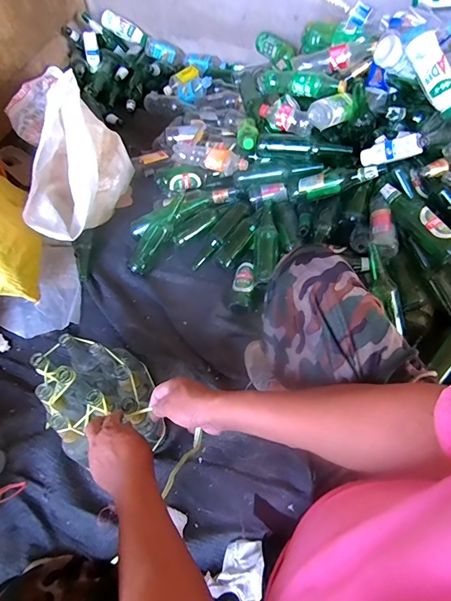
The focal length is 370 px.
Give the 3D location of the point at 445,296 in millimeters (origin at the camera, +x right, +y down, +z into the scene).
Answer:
(551, -10, 927)

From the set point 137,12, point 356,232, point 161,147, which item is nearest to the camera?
point 356,232

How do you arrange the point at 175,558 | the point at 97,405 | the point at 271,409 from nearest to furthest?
the point at 175,558
the point at 271,409
the point at 97,405

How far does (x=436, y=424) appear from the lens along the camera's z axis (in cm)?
33.6

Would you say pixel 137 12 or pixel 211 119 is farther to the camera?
pixel 137 12

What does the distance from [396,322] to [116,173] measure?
0.891 m

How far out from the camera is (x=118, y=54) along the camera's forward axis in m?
1.518

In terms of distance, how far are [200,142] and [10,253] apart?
2.063 feet

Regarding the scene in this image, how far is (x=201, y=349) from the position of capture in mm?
968

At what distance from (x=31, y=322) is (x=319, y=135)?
3.133 ft

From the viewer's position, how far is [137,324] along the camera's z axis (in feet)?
3.248

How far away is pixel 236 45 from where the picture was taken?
4.618 feet

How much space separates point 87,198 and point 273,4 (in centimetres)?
93.3

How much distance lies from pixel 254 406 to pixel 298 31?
1.365 m

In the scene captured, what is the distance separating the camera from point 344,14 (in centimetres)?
110.9

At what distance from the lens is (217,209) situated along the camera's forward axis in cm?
113.0

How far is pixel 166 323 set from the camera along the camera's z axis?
3.266ft

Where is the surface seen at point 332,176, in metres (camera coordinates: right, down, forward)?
(0.295, -0.342, 1.018)

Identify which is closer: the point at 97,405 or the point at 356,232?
the point at 97,405

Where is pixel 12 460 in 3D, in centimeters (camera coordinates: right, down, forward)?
(-49.7, 37.4, 86.6)

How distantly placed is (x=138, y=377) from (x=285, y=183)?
694 mm

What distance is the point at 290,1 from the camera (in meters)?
1.220

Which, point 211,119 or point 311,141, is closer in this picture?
point 311,141
